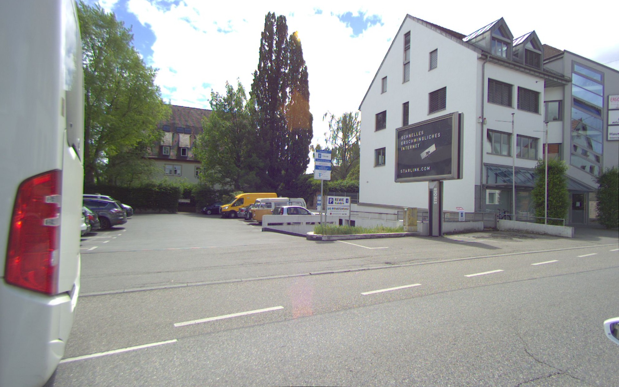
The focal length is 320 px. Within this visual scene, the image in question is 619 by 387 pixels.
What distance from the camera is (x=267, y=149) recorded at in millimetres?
45063

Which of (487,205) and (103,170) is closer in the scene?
(103,170)

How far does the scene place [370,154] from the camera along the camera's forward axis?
30194 millimetres

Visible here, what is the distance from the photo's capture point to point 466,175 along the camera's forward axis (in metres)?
20.6

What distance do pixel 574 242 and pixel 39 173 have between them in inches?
654

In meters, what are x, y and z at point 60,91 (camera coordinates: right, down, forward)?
(-1.42, -0.57, 1.80)

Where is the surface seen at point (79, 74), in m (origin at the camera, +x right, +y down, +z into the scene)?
(-1.34, -0.67, 1.83)

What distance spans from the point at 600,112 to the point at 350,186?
2858cm

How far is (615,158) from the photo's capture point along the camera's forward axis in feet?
75.5

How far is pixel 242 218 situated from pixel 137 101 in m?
25.1

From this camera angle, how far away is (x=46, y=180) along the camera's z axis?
1.67 metres

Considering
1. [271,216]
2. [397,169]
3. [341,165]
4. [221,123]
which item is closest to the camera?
[397,169]

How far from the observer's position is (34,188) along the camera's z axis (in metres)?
1.66

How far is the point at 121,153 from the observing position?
1.85 metres

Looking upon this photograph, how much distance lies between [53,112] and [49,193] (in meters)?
0.46

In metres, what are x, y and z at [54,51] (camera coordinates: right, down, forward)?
(-1.43, -0.77, 1.77)

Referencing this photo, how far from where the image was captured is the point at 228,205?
102 ft

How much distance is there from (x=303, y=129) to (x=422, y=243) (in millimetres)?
35782

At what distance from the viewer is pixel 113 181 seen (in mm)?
1802

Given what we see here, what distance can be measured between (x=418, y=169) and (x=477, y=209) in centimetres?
679

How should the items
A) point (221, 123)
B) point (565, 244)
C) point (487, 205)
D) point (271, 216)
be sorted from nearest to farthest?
1. point (565, 244)
2. point (271, 216)
3. point (487, 205)
4. point (221, 123)

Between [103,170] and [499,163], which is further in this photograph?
[499,163]

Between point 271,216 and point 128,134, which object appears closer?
point 128,134
